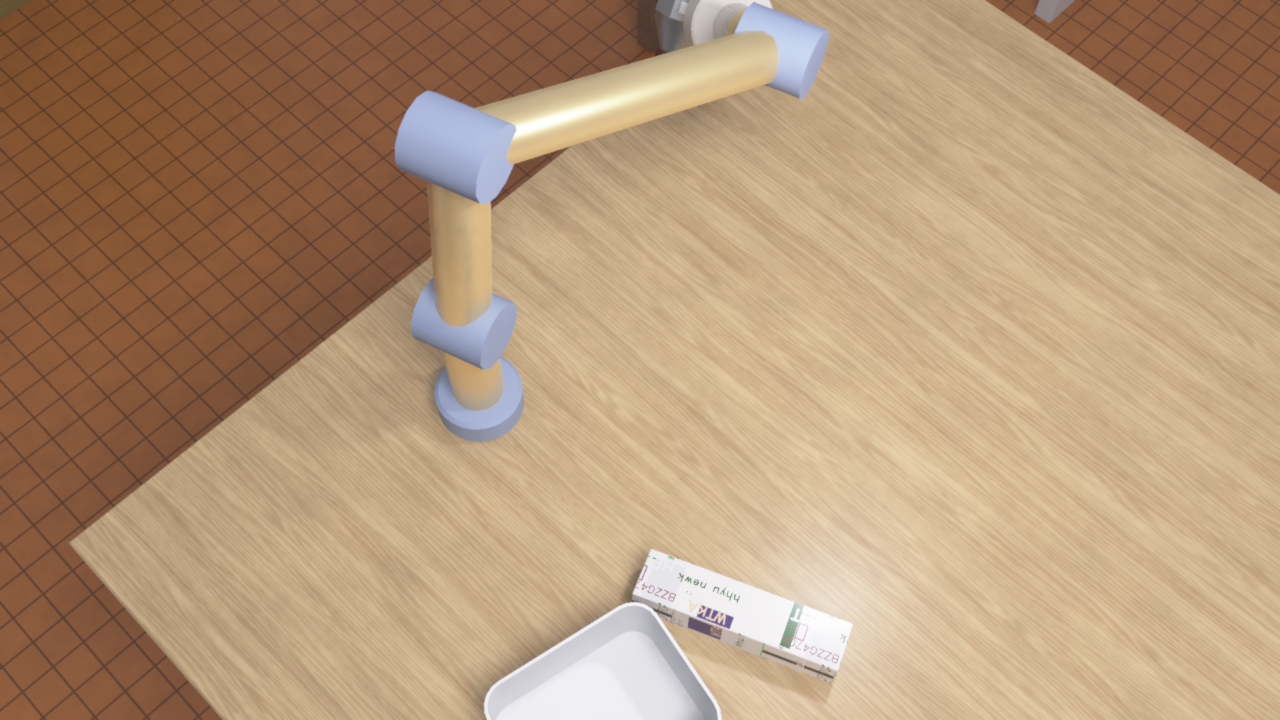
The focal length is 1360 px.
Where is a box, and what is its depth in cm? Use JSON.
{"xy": [743, 615], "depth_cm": 119.0}
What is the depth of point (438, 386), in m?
1.302
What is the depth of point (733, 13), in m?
1.257
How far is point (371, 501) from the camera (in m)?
1.281
